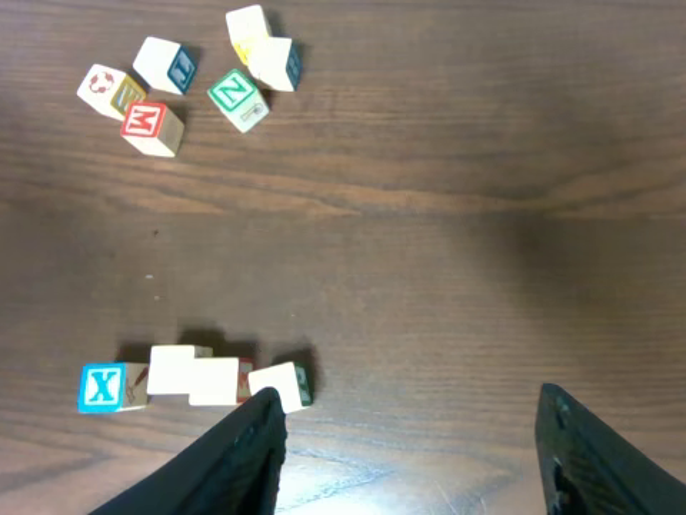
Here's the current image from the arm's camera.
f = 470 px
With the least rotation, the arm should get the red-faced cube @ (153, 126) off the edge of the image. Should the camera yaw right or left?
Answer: Right
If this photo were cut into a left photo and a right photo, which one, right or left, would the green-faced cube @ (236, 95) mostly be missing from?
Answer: Right
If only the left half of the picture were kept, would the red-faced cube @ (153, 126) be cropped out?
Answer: No
